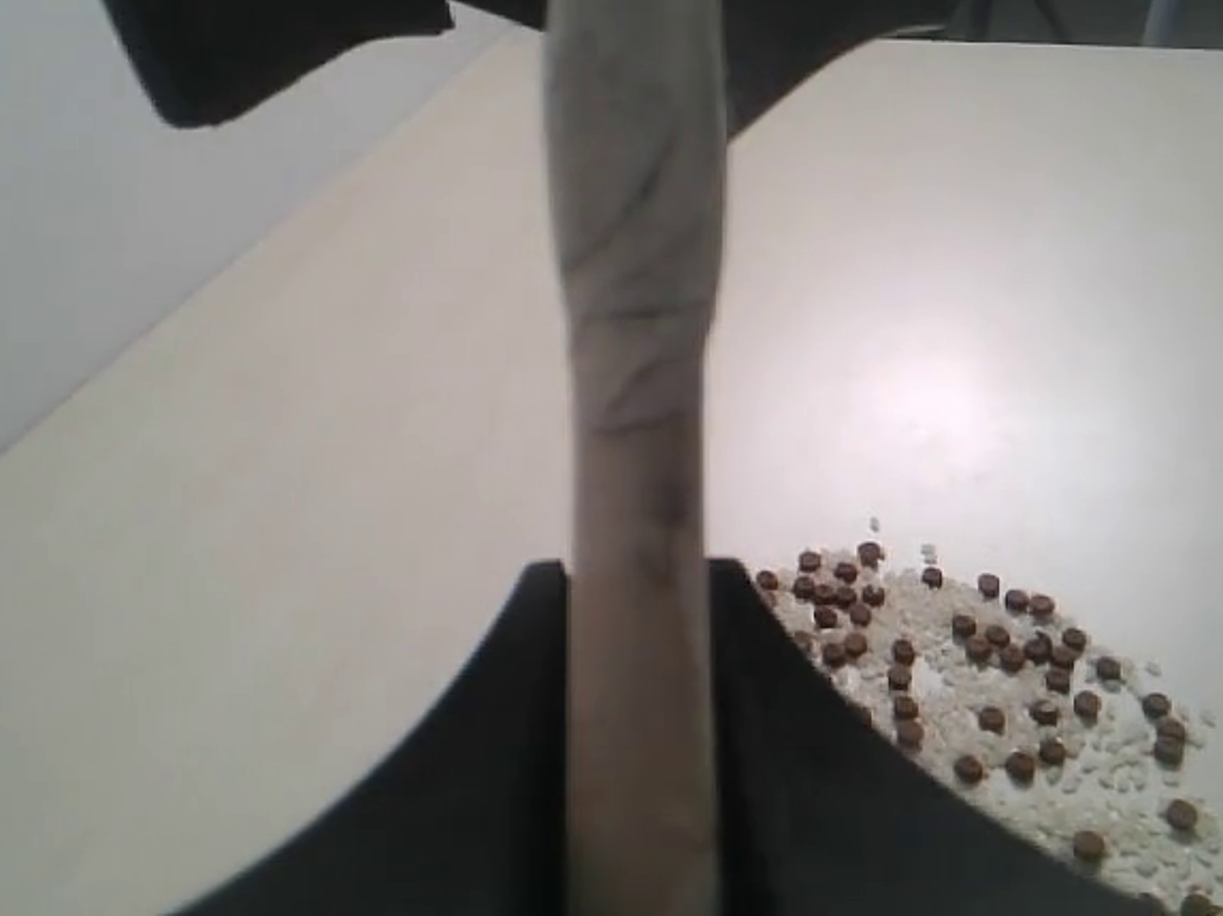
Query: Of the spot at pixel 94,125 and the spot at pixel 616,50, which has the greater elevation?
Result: spot at pixel 616,50
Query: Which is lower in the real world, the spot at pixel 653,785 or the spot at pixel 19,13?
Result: spot at pixel 19,13
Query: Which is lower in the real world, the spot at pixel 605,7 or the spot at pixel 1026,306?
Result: spot at pixel 1026,306
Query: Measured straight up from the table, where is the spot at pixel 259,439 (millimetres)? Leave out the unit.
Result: 0
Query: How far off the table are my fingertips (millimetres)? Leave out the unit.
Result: 184
